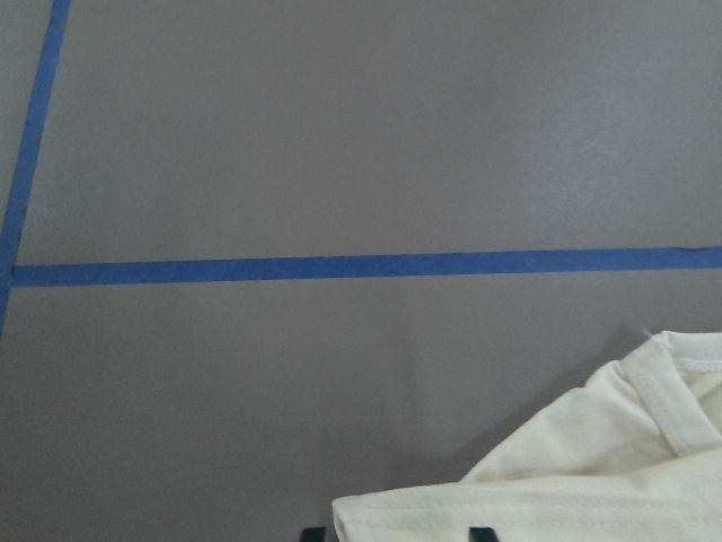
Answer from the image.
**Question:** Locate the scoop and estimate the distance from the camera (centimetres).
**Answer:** I don't see the scoop anywhere in the frame.

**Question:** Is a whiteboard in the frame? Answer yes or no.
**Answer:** no

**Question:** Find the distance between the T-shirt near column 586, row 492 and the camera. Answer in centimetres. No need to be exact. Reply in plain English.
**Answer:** The estimated depth of the T-shirt near column 586, row 492 from the camera is 19 cm.

